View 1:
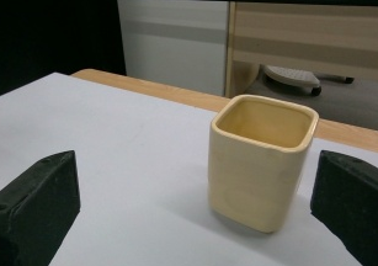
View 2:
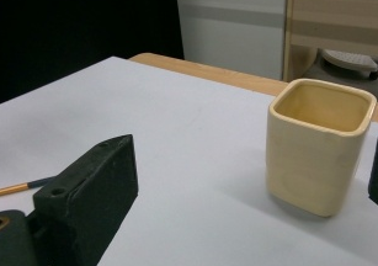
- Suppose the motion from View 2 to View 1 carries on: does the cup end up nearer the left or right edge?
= left
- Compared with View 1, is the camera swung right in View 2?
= no
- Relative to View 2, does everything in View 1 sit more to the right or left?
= left
